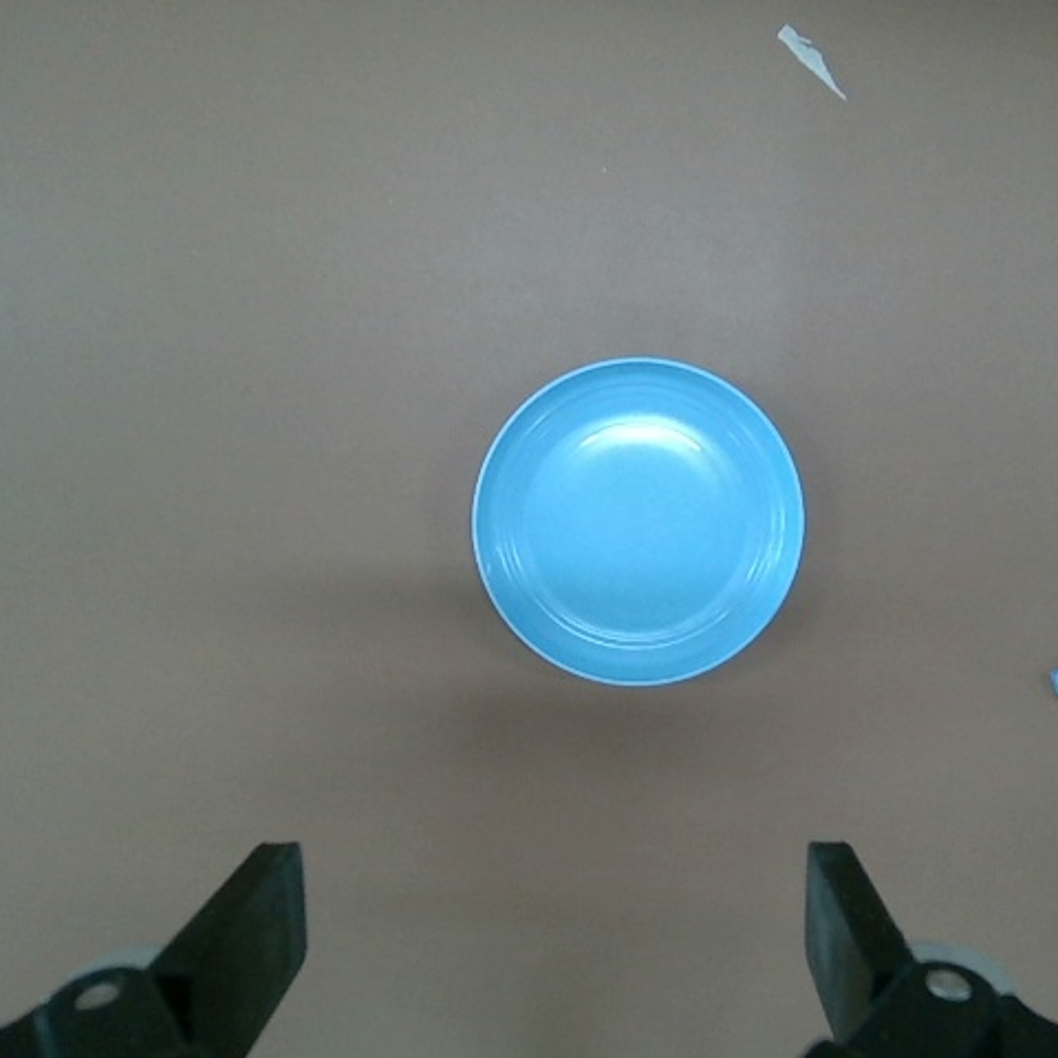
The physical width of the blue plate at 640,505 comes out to 0.196 meters.
